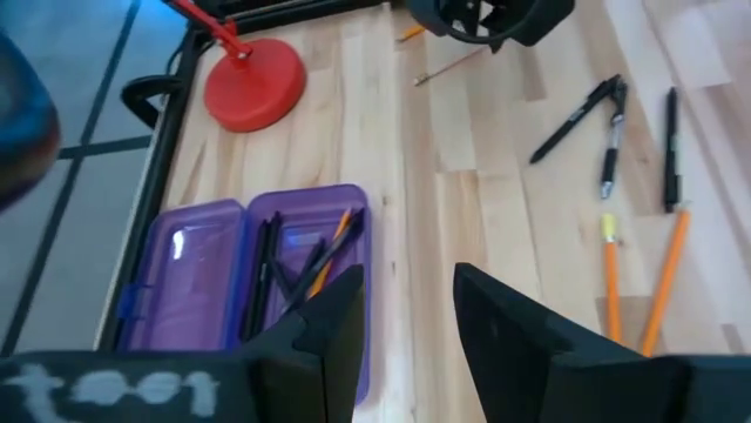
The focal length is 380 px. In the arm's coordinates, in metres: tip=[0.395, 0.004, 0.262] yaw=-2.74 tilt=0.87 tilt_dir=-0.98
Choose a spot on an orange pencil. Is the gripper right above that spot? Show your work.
Orange pencil: pixel (684, 215)
Spot straight below the gripper: (456, 376)
Gap right in the picture ≈ 0.220 m
Gap up in the picture ≈ 0.131 m
Picture right, in the arm's axes = (cos(yaw), sin(yaw)) = (cos(-2.74), sin(-2.74)) = (-0.920, -0.391)
Picture up, in the arm's axes = (-sin(yaw), cos(yaw)) = (0.391, -0.920)
Move = gap right × picture right + gap up × picture up = 0.220 × (-0.920, -0.391) + 0.131 × (0.391, -0.920) = (-0.151, -0.207) m
Target = tip + move = (0.395, 0.004) + (-0.151, -0.207) = (0.244, -0.203) m
Length of the move = √((-0.151)² + (-0.207)²) = 0.256 m
Lined up (within 0.02 m)? 0.256 ≥ 0.02, so no
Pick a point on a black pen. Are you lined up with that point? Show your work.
Black pen: pixel (671, 188)
Spot straight below the gripper: (456, 376)
Gap right in the picture ≈ 0.216 m
Gap up in the picture ≈ 0.157 m
Picture right, in the arm's axes = (cos(yaw), sin(yaw)) = (cos(-2.74), sin(-2.74)) = (-0.920, -0.391)
Picture up, in the arm's axes = (-sin(yaw), cos(yaw)) = (0.391, -0.920)
Move = gap right × picture right + gap up × picture up = 0.216 × (-0.920, -0.391) + 0.157 × (0.391, -0.920) = (-0.137, -0.229) m
Target = tip + move = (0.395, 0.004) + (-0.137, -0.229) = (0.258, -0.225) m
Length of the move = √((-0.137)² + (-0.229)²) = 0.267 m
Lined up (within 0.02 m)? 0.267 ≥ 0.02, so no
